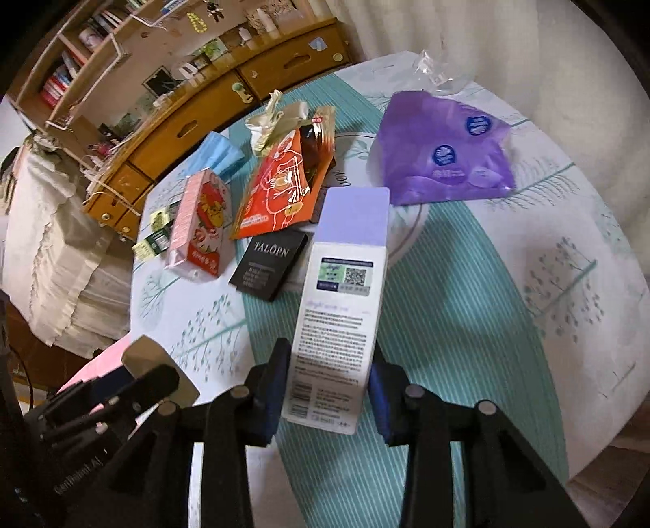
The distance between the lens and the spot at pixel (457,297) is 17.0 centimeters.
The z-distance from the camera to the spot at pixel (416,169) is 18.6 centimeters.
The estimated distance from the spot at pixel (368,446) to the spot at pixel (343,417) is 9.2 centimeters.
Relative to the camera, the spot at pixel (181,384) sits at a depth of 13.3 centimeters.
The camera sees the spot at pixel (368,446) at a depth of 15.3 centimeters.
